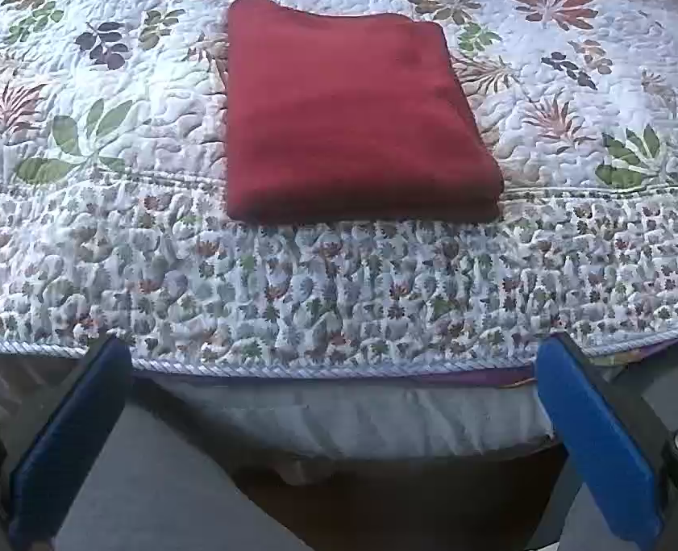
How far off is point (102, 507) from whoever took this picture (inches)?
11.3 inches from the camera.
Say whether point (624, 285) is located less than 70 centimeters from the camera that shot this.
yes
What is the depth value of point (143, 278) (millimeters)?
It's 377 millimeters away.
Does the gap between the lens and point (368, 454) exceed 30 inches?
no
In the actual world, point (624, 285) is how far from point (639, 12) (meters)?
Just about 0.631 meters.
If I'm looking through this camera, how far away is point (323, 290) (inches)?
Close to 15.5 inches.
